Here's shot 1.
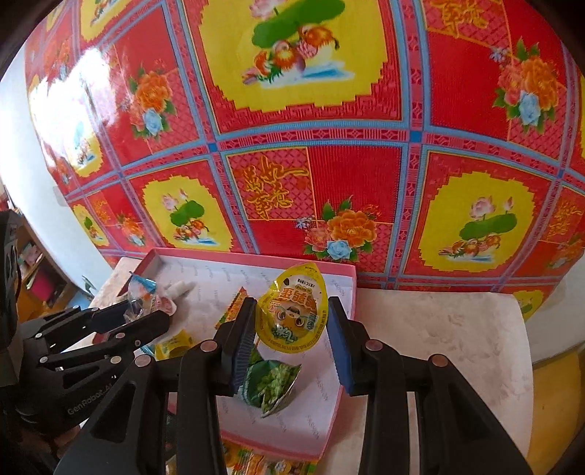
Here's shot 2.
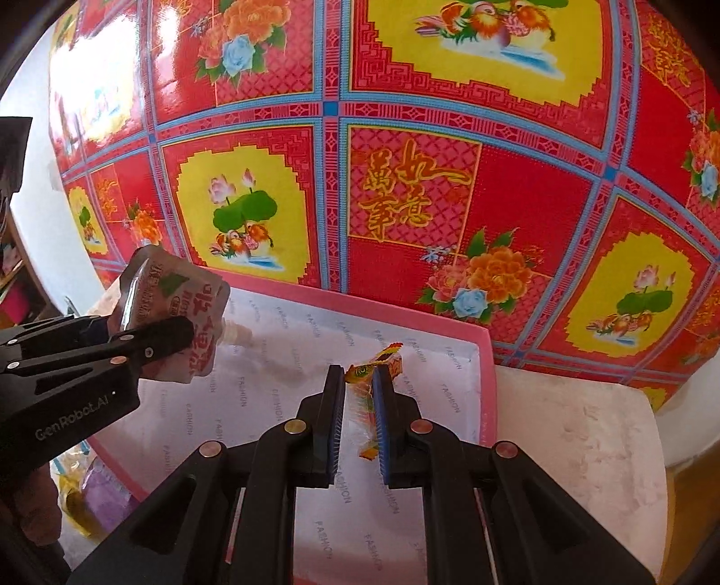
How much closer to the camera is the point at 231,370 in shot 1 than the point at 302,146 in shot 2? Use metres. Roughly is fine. 0.07 m.
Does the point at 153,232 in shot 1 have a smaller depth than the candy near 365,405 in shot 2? No.
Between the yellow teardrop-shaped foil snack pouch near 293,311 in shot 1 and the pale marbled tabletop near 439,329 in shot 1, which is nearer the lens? The yellow teardrop-shaped foil snack pouch.
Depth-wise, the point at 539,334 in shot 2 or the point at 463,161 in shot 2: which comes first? The point at 463,161 in shot 2.
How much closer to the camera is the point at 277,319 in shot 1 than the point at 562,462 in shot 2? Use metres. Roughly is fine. 0.02 m.
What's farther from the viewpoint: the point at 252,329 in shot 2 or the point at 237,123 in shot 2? The point at 252,329 in shot 2.
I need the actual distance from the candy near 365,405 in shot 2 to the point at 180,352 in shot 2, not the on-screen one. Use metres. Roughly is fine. Roughly 0.11 m.
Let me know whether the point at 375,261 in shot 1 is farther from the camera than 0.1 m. Yes.
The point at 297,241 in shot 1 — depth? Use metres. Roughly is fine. Roughly 0.21 m.
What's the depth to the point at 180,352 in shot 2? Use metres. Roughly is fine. Roughly 0.14 m.
